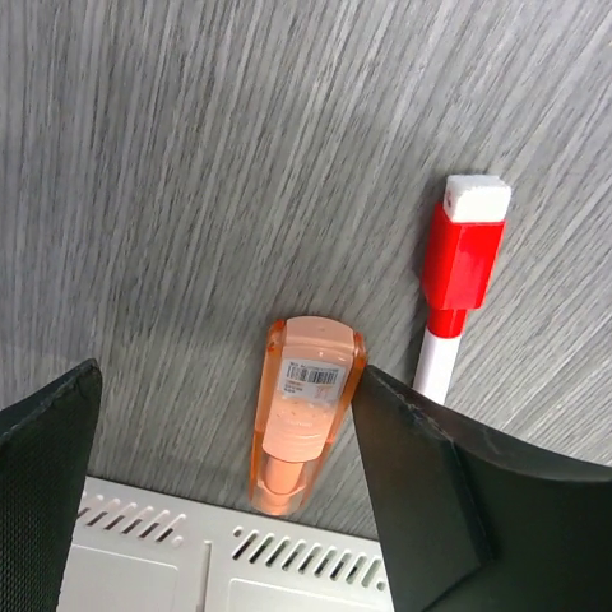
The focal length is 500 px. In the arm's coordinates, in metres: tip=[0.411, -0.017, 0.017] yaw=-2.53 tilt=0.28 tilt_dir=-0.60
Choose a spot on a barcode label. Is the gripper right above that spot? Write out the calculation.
Barcode label: at (305, 379)
Spot straight below the gripper: (231, 363)
Error right in the image ~ 0.021 m
Error up in the image ~ 0.007 m, after correcting for the viewing angle (in raw pixels, the point is below the landing spot)
Image right, in the arm's axes = (cos(yaw), sin(yaw)) = (cos(-2.53), sin(-2.53)) = (-0.819, -0.574)
Image up, in the arm's axes = (-sin(yaw), cos(yaw)) = (0.574, -0.819)
Move = error right * image right + error up * image up = 0.021 * (-0.819, -0.574) + 0.007 * (0.574, -0.819) = (-0.013, -0.018) m
Goal = tip + move = (0.411, -0.017) + (-0.013, -0.018) = (0.398, -0.035) m
Length of the move = sqrt((-0.013)**2 + (-0.018)**2) = 0.022 m
Lined up (within 0.02 m)? 0.022 >= 0.02, so no
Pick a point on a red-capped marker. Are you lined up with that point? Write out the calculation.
Red-capped marker: at (468, 219)
Spot straight below the gripper: (231, 363)
Error right in the image ~ 0.053 m
Error up in the image ~ 0.055 m
Image right, in the arm's axes = (cos(yaw), sin(yaw)) = (cos(-2.53), sin(-2.53)) = (-0.819, -0.574)
Image up, in the arm's axes = (-sin(yaw), cos(yaw)) = (0.574, -0.819)
Move = error right * image right + error up * image up = 0.053 * (-0.819, -0.574) + 0.055 * (0.574, -0.819) = (-0.012, -0.075) m
Goal = tip + move = (0.411, -0.017) + (-0.012, -0.075) = (0.399, -0.092) m
Length of the move = sqrt((-0.012)**2 + (-0.075)**2) = 0.076 m
Lined up (within 0.02 m)? 0.076 >= 0.02, so no
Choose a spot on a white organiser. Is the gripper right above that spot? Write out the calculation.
White organiser: at (148, 551)
Spot straight below the gripper: (231, 363)
Error right in the image ~ -0.028 m
Error up in the image ~ -0.070 m
Image right, in the arm's axes = (cos(yaw), sin(yaw)) = (cos(-2.53), sin(-2.53)) = (-0.819, -0.574)
Image up, in the arm's axes = (-sin(yaw), cos(yaw)) = (0.574, -0.819)
Move = error right * image right + error up * image up = -0.028 * (-0.819, -0.574) + (-0.070) * (0.574, -0.819) = (-0.017, 0.073) m
Goal = tip + move = (0.411, -0.017) + (-0.017, 0.073) = (0.394, 0.056) m
Length of the move = sqrt((-0.017)**2 + 0.073**2) = 0.075 m
Lined up (within 0.02 m)? 0.075 >= 0.02, so no
